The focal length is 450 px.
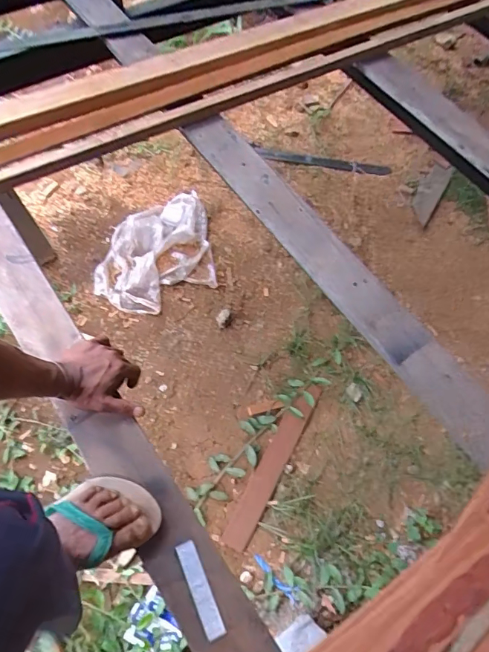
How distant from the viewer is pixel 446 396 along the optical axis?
73.6cm

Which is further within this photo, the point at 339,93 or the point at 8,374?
the point at 339,93

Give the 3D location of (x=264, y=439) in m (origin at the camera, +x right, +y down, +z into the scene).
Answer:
(0.067, 0.383, 1.526)

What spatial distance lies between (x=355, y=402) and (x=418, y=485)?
1.068ft

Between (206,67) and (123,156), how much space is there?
3.509 ft

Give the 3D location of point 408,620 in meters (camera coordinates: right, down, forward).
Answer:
(0.194, 0.349, 0.534)

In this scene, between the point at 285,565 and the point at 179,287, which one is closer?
the point at 285,565

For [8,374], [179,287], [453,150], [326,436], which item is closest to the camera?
[8,374]

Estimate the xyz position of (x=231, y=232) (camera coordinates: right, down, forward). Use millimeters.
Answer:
(-53, -386, 1856)

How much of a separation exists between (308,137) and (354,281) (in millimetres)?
1512

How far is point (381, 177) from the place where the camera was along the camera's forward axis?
6.369 ft

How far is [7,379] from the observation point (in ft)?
1.752

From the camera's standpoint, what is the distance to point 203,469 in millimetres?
1466

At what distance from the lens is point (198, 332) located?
167.9 cm

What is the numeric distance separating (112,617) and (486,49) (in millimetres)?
2819

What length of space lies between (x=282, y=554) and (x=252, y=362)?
0.627 meters

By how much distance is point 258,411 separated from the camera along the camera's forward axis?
1.566 metres

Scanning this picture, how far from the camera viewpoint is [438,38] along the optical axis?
213.3cm

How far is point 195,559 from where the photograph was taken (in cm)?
60.1

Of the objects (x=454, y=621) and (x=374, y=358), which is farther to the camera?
(x=374, y=358)

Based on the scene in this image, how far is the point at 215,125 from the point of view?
95.2cm

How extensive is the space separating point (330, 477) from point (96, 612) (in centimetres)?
79.3

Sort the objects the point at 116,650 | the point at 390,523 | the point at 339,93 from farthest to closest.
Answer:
the point at 339,93 > the point at 390,523 > the point at 116,650
